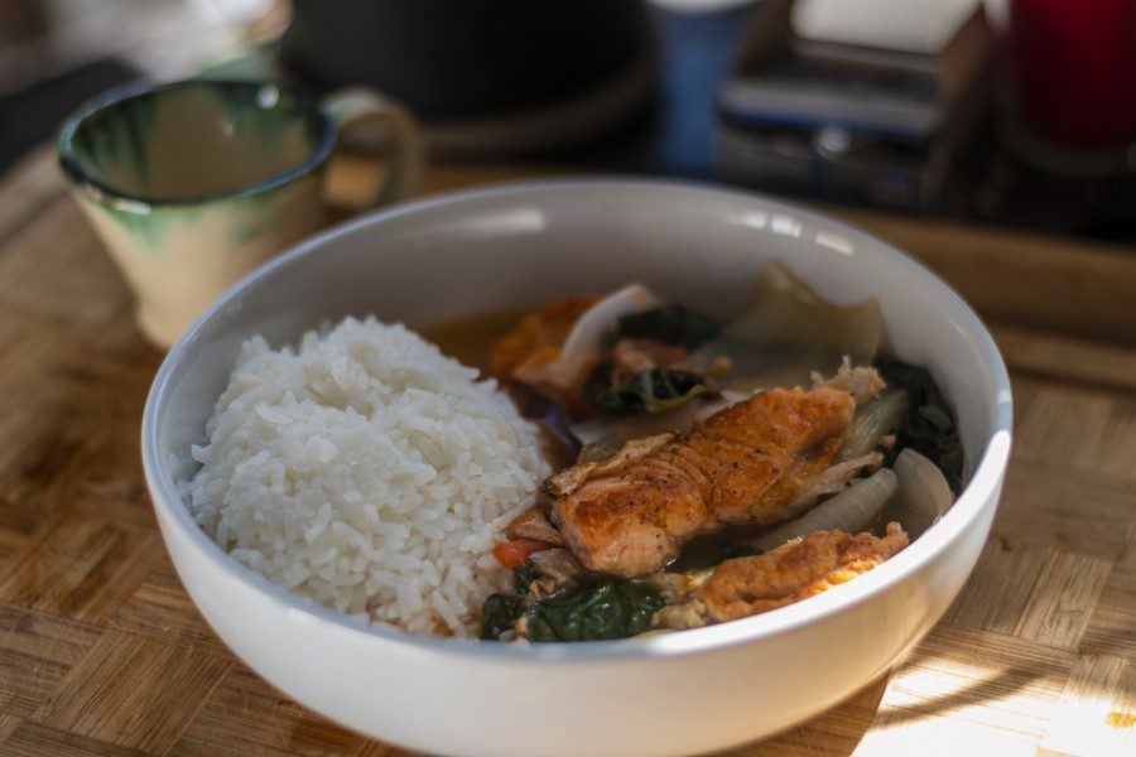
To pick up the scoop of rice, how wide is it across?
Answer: Around 3.2 inches
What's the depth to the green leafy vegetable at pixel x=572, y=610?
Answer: Around 18.6 inches
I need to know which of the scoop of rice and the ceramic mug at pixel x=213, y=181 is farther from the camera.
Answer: The ceramic mug
